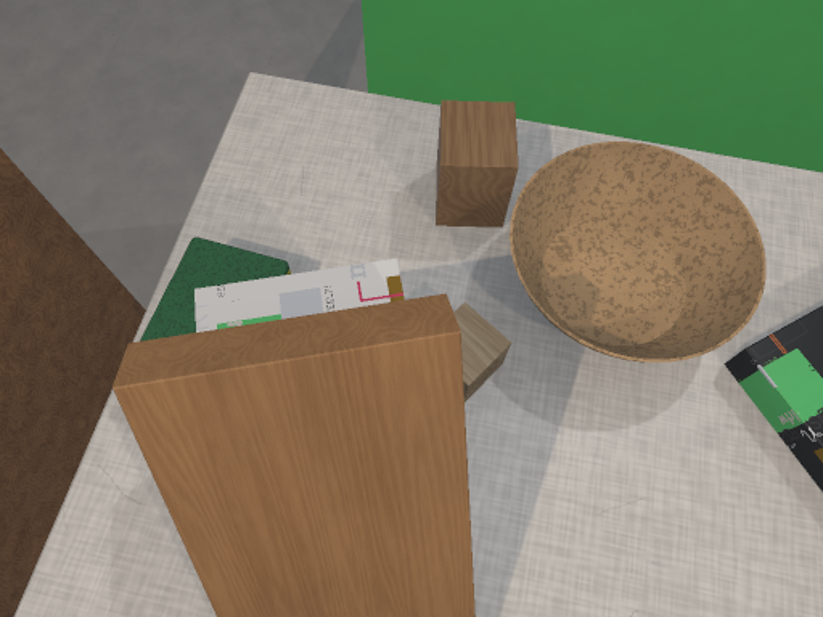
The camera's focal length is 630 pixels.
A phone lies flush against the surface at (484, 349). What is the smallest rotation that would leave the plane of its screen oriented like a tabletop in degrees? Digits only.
0
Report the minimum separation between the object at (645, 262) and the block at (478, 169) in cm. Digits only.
0.6
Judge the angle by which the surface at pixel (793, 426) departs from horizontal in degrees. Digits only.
90
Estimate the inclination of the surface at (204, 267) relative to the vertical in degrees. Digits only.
90
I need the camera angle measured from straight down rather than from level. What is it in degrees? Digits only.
25
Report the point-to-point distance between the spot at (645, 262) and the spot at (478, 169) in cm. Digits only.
12.4
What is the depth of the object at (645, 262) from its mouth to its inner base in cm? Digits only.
4.3
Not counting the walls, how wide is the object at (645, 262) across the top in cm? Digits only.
13.6
